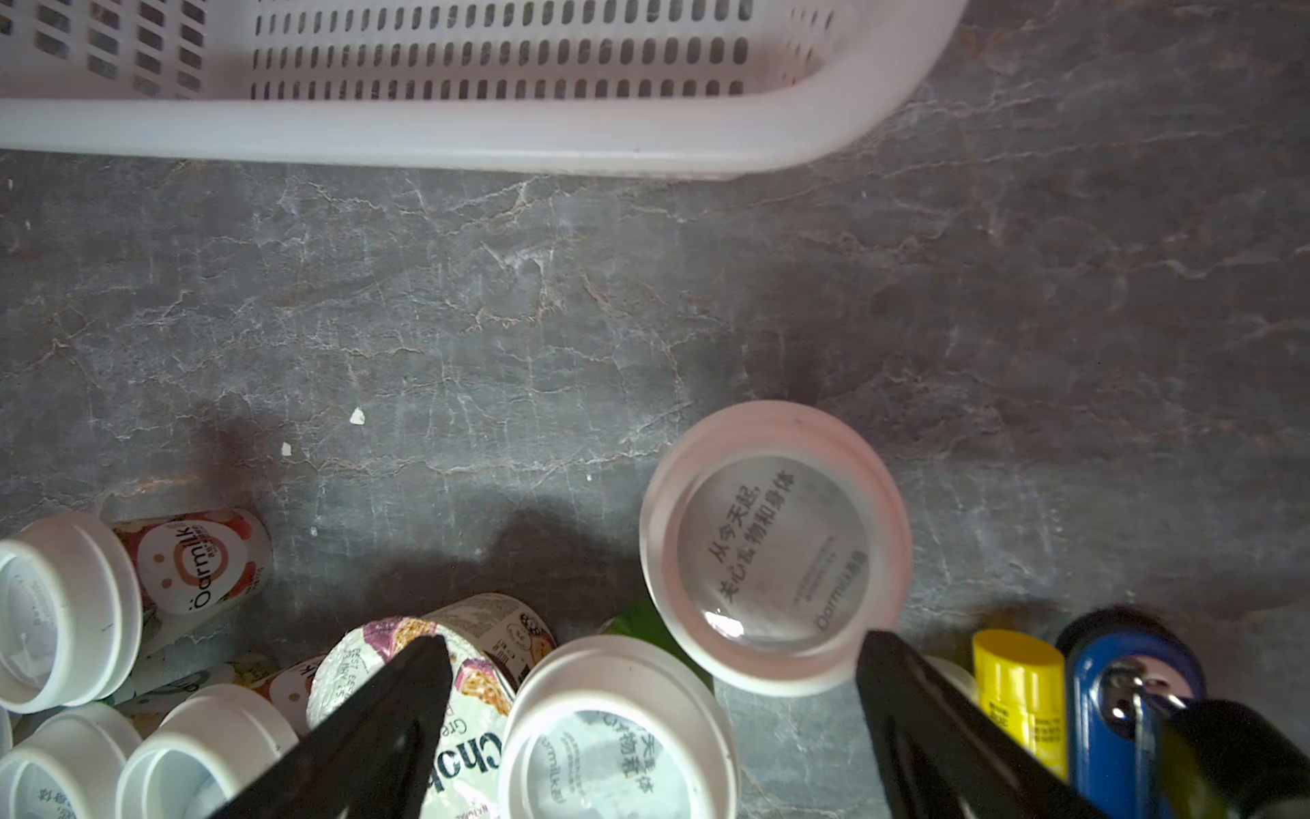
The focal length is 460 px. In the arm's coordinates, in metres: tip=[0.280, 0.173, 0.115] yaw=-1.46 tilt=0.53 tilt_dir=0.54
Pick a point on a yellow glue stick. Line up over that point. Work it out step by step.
Yellow glue stick: at (1016, 663)
Where the gripper would land: (675, 605)
Error right in the picture ≈ 0.105 m
Error up in the picture ≈ -0.030 m
Picture right, in the arm's axes = (cos(yaw), sin(yaw)) = (cos(-1.46), sin(-1.46)) = (0.111, -0.994)
Picture up, in the arm's axes = (-sin(yaw), cos(yaw)) = (0.994, 0.111)
Move = error right * picture right + error up * picture up = 0.105 * (0.111, -0.994) + (-0.030) * (0.994, 0.111) = (-0.018, -0.108) m
Goal = tip + move = (0.280, 0.173) + (-0.018, -0.108) = (0.262, 0.065) m
Distance to move = sqrt((-0.018)^2 + (-0.108)^2) = 0.109 m
Lined up already (within 0.02 m)? 0.109 >= 0.02, so no
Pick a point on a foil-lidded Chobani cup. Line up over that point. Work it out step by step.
Foil-lidded Chobani cup: at (498, 635)
Where the gripper would land: (675, 605)
Error right in the picture ≈ -0.077 m
Error up in the picture ≈ -0.034 m
Picture right, in the arm's axes = (cos(yaw), sin(yaw)) = (cos(-1.46), sin(-1.46)) = (0.111, -0.994)
Picture up, in the arm's axes = (-sin(yaw), cos(yaw)) = (0.994, 0.111)
Move = error right * picture right + error up * picture up = -0.077 * (0.111, -0.994) + (-0.034) * (0.994, 0.111) = (-0.042, 0.073) m
Goal = tip + move = (0.280, 0.173) + (-0.042, 0.073) = (0.238, 0.246) m
Distance to move = sqrt((-0.042)^2 + 0.073^2) = 0.084 m
Lined up already (within 0.02 m)? 0.084 >= 0.02, so no
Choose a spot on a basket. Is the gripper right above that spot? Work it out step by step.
Basket: at (302, 78)
Where the gripper would land: (675, 605)
Error right in the picture ≈ -0.203 m
Error up in the picture ≈ 0.205 m
Picture right, in the arm's axes = (cos(yaw), sin(yaw)) = (cos(-1.46), sin(-1.46)) = (0.111, -0.994)
Picture up, in the arm's axes = (-sin(yaw), cos(yaw)) = (0.994, 0.111)
Move = error right * picture right + error up * picture up = -0.203 * (0.111, -0.994) + 0.205 * (0.994, 0.111) = (0.181, 0.225) m
Goal = tip + move = (0.280, 0.173) + (0.181, 0.225) = (0.461, 0.398) m
Distance to move = sqrt(0.181^2 + 0.225^2) = 0.289 m
Lined up (within 0.02 m)? 0.289 >= 0.02, so no
